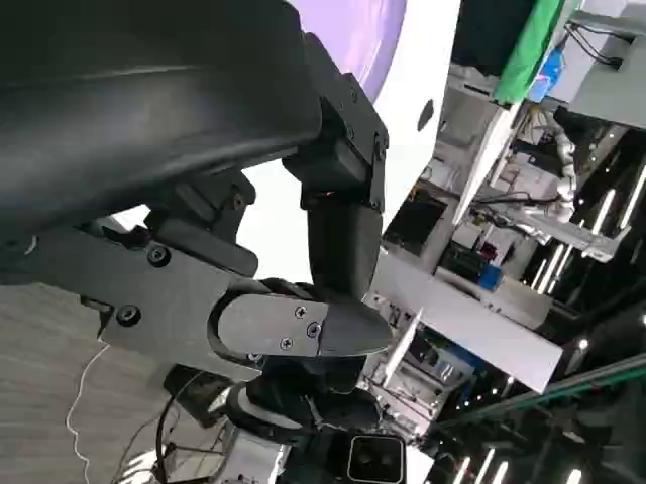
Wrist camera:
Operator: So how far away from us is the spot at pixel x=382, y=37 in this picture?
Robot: About 38 centimetres.
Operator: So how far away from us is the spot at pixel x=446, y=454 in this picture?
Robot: About 481 centimetres.
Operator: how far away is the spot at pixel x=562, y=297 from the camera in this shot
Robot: About 451 centimetres.
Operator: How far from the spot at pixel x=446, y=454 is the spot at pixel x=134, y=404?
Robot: About 428 centimetres.
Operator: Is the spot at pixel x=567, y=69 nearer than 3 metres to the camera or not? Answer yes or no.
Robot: Yes.
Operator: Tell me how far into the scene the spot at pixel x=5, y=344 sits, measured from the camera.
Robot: About 105 centimetres.
